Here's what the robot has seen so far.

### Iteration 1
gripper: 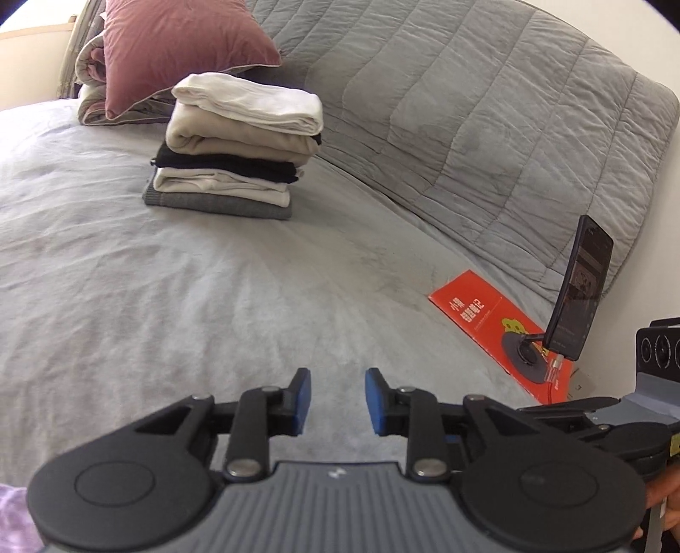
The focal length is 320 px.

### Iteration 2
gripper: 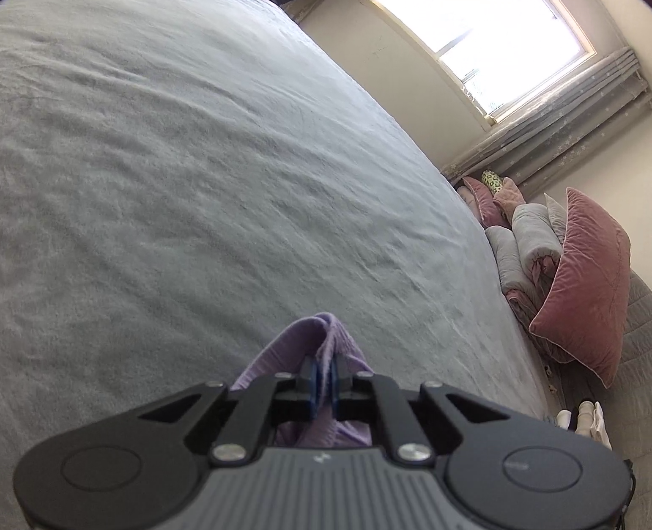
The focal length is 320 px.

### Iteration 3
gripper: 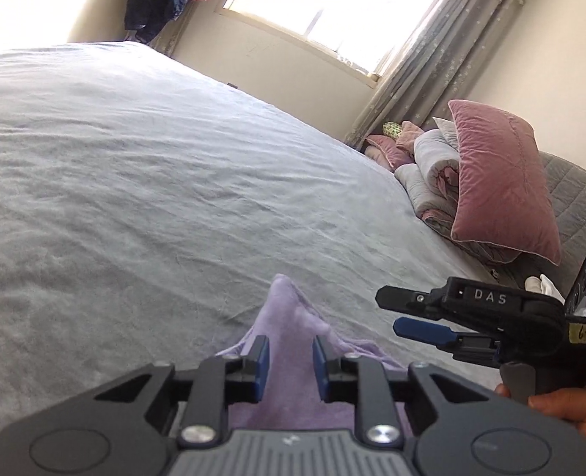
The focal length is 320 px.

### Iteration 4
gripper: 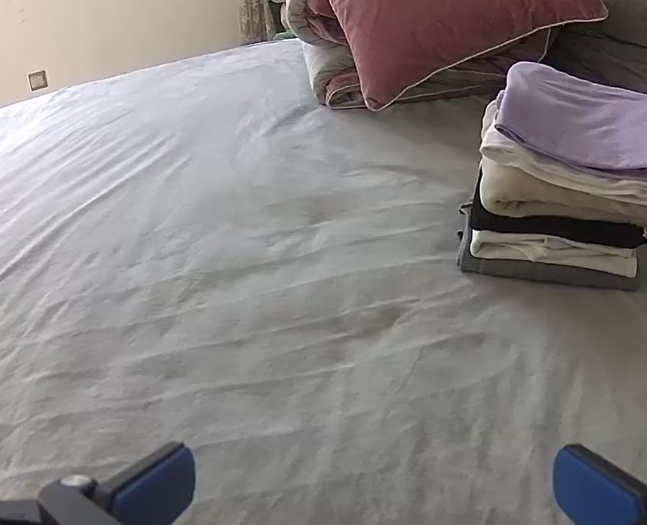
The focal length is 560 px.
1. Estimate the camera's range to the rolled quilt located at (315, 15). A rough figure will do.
38 inches.
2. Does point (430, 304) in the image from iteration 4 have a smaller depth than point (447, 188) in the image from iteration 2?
Yes.
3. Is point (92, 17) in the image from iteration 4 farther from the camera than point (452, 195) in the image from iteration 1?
Yes.
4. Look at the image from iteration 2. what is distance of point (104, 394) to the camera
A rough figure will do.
4 inches.
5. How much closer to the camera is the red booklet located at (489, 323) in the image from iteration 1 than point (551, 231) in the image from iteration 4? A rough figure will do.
6 inches.
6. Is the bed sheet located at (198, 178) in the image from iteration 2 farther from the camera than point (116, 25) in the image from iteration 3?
No.
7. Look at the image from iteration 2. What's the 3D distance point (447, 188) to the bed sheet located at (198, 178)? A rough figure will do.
46 inches.
